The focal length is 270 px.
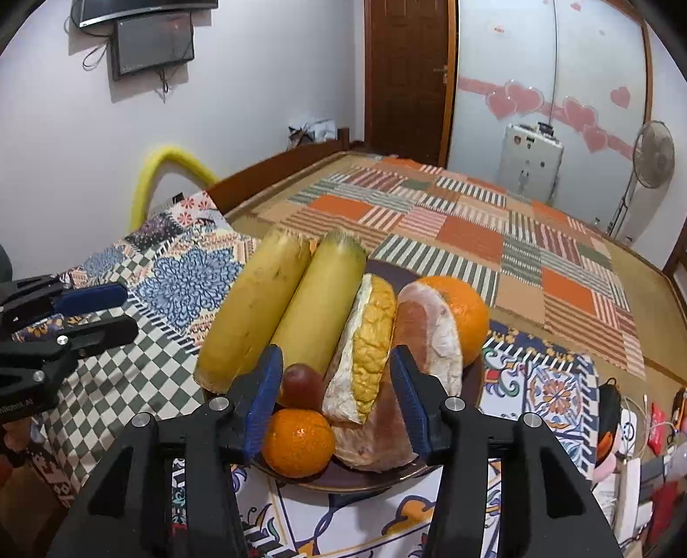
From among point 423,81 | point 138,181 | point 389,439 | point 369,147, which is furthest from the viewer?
point 369,147

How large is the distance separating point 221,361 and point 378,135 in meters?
2.82

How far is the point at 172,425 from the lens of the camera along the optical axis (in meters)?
0.06

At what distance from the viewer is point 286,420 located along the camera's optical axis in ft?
0.36

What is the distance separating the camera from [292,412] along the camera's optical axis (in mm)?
116

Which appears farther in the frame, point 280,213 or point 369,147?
point 369,147

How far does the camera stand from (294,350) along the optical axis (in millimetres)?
141

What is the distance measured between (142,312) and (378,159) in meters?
1.16

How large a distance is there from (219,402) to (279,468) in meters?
0.06

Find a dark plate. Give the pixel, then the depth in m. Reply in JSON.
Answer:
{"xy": [369, 481], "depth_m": 0.108}

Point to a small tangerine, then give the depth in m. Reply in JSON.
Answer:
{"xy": [298, 441], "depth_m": 0.103}

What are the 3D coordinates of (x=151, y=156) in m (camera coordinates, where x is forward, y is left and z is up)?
(0.920, 0.867, 0.571)

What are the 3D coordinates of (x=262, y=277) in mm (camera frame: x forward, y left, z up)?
(146, 45, 1)

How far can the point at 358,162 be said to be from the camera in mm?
1131

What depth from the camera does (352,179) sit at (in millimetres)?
958

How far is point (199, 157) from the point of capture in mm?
1171

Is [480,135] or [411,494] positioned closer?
[411,494]

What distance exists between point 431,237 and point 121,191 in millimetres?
1234

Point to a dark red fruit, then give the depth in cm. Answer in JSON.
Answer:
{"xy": [301, 384], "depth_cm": 11.8}

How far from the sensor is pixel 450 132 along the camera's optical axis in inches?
63.71
